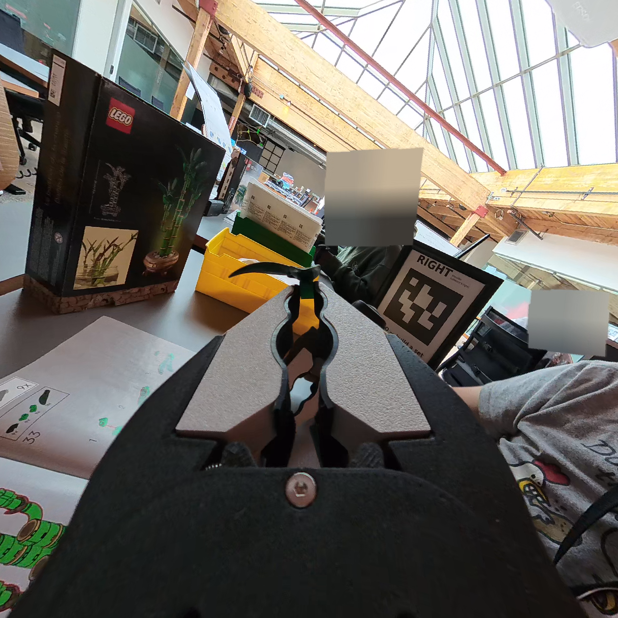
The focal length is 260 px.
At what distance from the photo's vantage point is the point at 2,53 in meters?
1.53

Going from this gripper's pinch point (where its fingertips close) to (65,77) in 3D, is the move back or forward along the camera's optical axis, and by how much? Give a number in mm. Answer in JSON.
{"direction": "forward", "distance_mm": 85}

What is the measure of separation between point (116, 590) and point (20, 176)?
332.3 cm

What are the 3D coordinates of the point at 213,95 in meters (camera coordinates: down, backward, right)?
(-1.043, -1.265, -0.465)

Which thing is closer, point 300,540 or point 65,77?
point 300,540

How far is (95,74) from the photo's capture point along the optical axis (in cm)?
22.8

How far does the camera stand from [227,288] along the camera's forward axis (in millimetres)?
531

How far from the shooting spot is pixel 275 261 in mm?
715

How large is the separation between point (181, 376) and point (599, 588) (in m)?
0.43

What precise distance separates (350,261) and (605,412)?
93.0 centimetres

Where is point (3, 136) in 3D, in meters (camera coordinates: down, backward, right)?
(-0.169, -0.253, -0.298)

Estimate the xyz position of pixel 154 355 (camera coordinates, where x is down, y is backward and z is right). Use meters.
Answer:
(0.062, -0.341, -0.203)

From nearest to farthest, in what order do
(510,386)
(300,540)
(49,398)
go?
(300,540), (49,398), (510,386)

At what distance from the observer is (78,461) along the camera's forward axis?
8.20 inches

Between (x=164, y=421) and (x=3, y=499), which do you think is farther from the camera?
(x=3, y=499)

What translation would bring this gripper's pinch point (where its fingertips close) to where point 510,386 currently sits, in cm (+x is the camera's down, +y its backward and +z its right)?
(13.9, -26.4, 32.4)

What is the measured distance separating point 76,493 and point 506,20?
26.309 ft

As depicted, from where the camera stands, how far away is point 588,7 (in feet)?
4.78

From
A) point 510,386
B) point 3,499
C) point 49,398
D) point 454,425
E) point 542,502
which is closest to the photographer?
point 454,425

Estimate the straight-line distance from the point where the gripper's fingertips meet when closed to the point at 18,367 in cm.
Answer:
30.0

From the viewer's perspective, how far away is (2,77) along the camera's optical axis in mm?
1362

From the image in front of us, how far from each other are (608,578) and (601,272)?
23.036ft

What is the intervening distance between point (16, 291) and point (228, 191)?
91.9 cm

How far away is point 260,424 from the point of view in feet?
0.23

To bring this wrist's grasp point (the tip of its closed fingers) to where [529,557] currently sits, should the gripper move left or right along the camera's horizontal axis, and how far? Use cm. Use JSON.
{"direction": "right", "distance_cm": 3.9}

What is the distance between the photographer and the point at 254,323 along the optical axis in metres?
0.10
